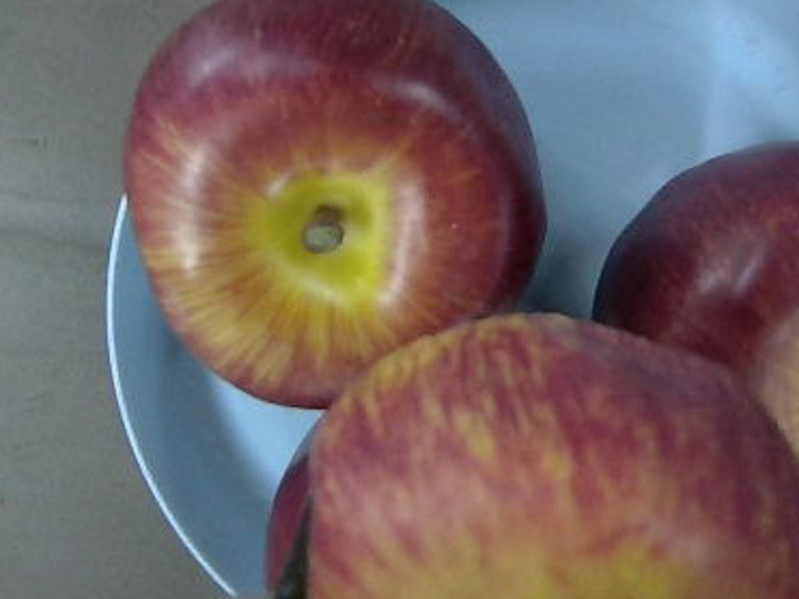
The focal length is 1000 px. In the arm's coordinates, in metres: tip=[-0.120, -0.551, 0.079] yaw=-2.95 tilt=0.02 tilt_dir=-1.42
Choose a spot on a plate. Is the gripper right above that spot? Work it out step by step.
Plate: pixel (657, 50)
Going straight down, the gripper lands at: (526, 383)
Offset right in the image ≈ 0.030 m
Offset up in the image ≈ 0.079 m
Image right, in the arm's axes = (cos(yaw), sin(yaw)) = (cos(-2.95), sin(-2.95)) = (-0.982, -0.190)
Image up, in the arm's axes = (-sin(yaw), cos(yaw)) = (0.190, -0.982)
Move = offset right * image right + offset up * image up = 0.030 * (-0.982, -0.190) + 0.079 * (0.190, -0.982) = (-0.014, -0.083) m
Goal = tip + move = (-0.120, -0.551) + (-0.014, -0.083) = (-0.134, -0.634) m
Length of the move = sqrt((-0.014)^2 + (-0.083)^2) = 0.084 m
Lined up (within 0.02 m)? 0.084 >= 0.02, so no
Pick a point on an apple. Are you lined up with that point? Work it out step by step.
Apple: pixel (332, 175)
Going straight down, the gripper lands at: (526, 383)
Offset right in the image ≈ -0.034 m
Offset up in the image ≈ 0.057 m
Image right, in the arm's axes = (cos(yaw), sin(yaw)) = (cos(-2.95), sin(-2.95)) = (-0.982, -0.190)
Image up, in the arm's axes = (-sin(yaw), cos(yaw)) = (0.190, -0.982)
Move = offset right * image right + offset up * image up = -0.034 * (-0.982, -0.190) + 0.057 * (0.190, -0.982) = (0.044, -0.050) m
Goal = tip + move = (-0.120, -0.551) + (0.044, -0.050) = (-0.076, -0.601) m
Length of the move = sqrt(0.044^2 + (-0.050)^2) = 0.067 m
Lined up (within 0.02 m)? 0.067 >= 0.02, so no
